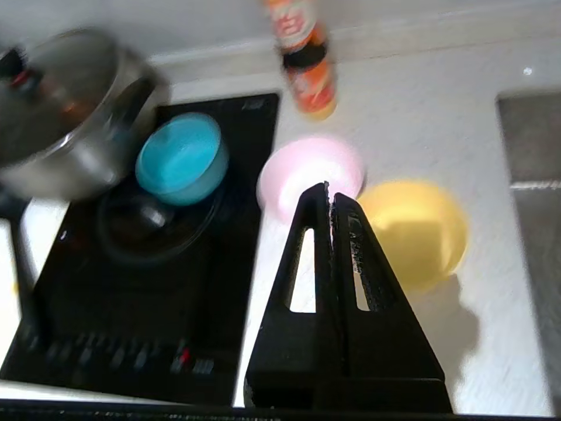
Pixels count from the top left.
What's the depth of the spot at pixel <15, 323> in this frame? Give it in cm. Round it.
~51 cm.

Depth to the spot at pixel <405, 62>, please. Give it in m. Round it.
~0.55 m.

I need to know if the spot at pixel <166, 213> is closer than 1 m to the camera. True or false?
True.

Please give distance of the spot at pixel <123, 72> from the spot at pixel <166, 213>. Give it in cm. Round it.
~22 cm.

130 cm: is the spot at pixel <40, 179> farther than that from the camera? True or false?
False.

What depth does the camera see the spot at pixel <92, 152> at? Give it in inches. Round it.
~21 in.

